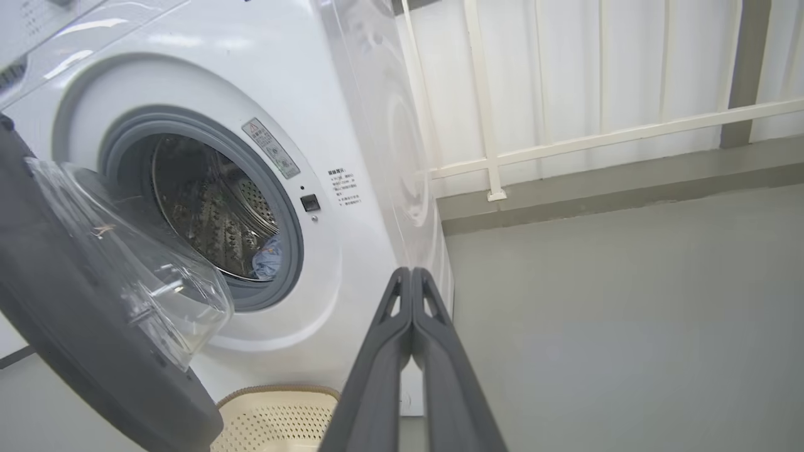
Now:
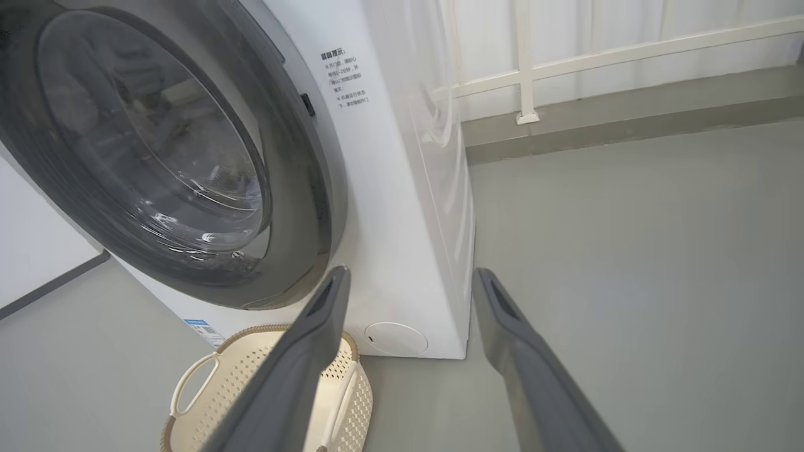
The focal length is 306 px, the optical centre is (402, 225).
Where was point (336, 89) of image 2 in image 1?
[338, 194]
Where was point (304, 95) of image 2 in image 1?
[311, 196]
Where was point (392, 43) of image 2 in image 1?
[378, 161]
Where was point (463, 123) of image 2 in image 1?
[440, 200]
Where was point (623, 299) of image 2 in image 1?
[582, 358]
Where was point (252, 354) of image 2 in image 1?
[243, 415]
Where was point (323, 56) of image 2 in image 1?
[329, 173]
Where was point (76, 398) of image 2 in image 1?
out of view
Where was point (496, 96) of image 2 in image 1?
[469, 177]
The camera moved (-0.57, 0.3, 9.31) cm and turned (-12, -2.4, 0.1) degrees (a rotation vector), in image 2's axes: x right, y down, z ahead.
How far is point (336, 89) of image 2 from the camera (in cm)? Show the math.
Match in image 1: (338, 194)
Lens distortion: small
With the camera's turn undone = (338, 194) rotated by (12, 2.4, -0.1) degrees = (349, 127)
Shift in y = 127 - 89 = 38 px
Pixels from centre = 127 - 225 = -98 px
Depth = (focal length × move down - pixels from centre × move ahead) / shift = (306 × 0.3 - (-98) × 9.31) / 38 = (91.8 - (-912.38)) / 38 = 1004.18 / 38 = 26.4 cm
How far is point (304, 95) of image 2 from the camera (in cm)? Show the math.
Match in image 1: (311, 196)
Lens distortion: small
With the camera's turn undone = (311, 196) rotated by (12, 2.4, -0.1) degrees = (321, 130)
Shift in y = 130 - 95 = 35 px
Pixels from centre = 130 - 225 = -95 px
Depth = (focal length × move down - pixels from centre × move ahead) / shift = (306 × 0.3 - (-95) × 9.31) / 35 = (91.8 - (-884.45)) / 35 = 976.25 / 35 = 27.9 cm
